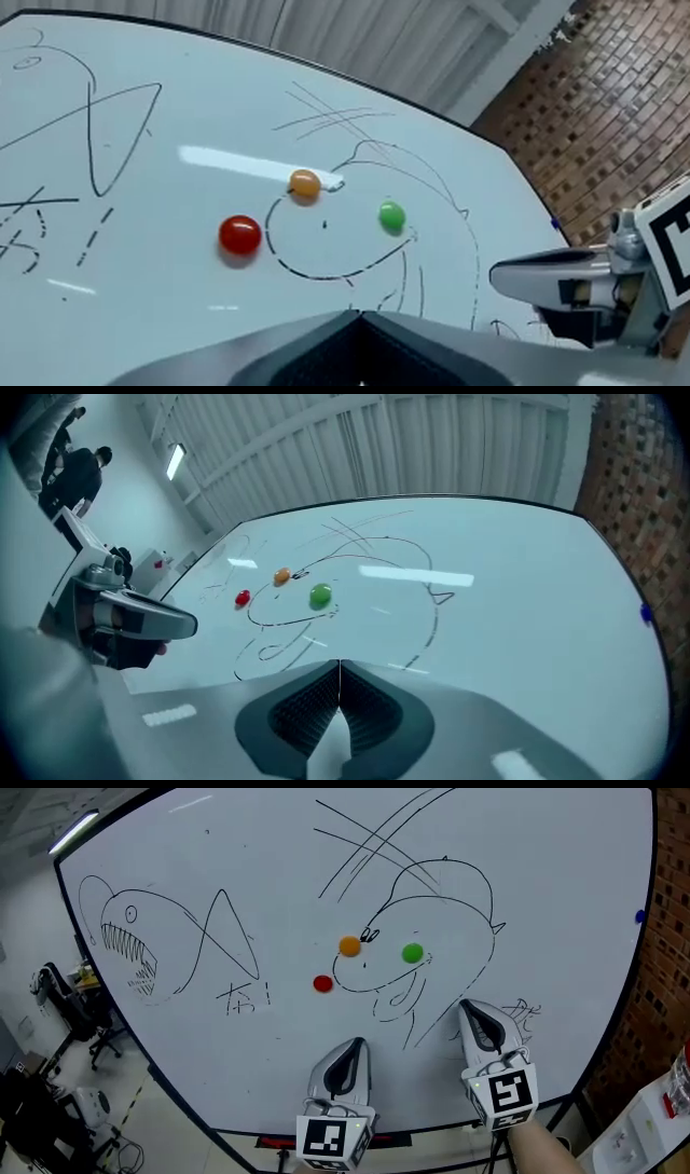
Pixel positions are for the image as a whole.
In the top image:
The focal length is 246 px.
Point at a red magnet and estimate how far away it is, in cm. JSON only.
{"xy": [238, 238], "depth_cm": 15.3}
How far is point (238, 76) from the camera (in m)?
0.294
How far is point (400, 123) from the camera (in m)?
0.416
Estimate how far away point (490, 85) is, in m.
1.449
